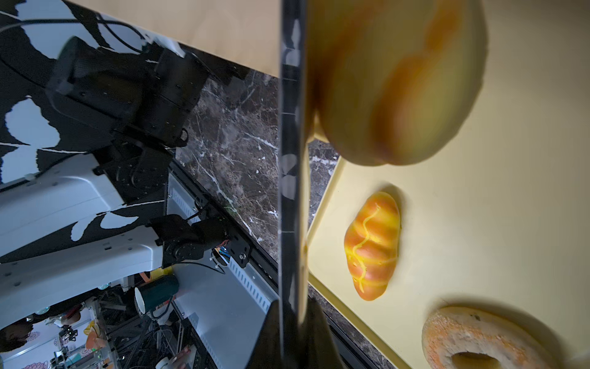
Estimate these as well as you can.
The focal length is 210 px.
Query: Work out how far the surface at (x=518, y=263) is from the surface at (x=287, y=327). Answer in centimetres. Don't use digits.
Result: Twenty-four centimetres.
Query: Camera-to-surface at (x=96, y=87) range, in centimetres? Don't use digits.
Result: Twenty-one centimetres.
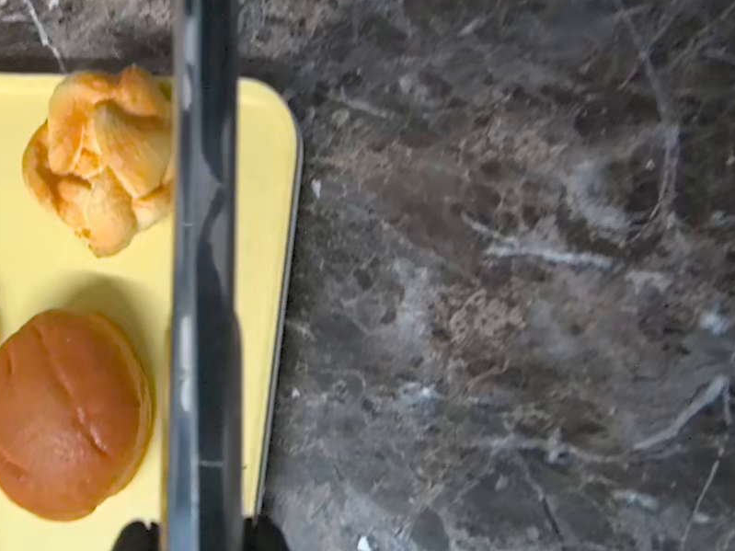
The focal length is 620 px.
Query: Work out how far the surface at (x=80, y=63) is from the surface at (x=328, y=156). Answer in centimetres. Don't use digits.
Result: Seventeen centimetres.
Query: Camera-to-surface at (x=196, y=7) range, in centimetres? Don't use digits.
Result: Eight centimetres.
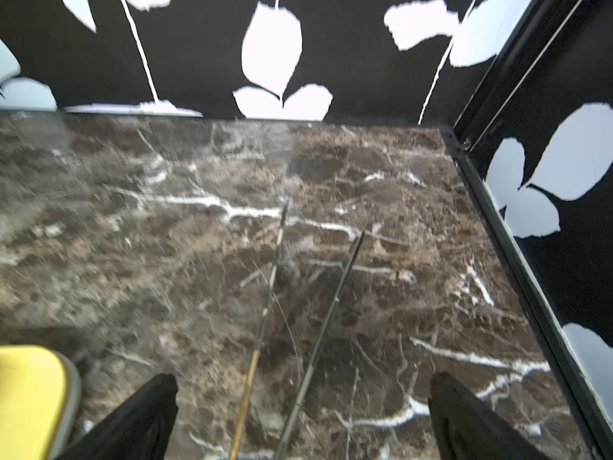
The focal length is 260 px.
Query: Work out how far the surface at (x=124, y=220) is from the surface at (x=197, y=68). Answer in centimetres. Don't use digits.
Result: Twenty centimetres.
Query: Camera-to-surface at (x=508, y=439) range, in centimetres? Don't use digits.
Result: Six centimetres.
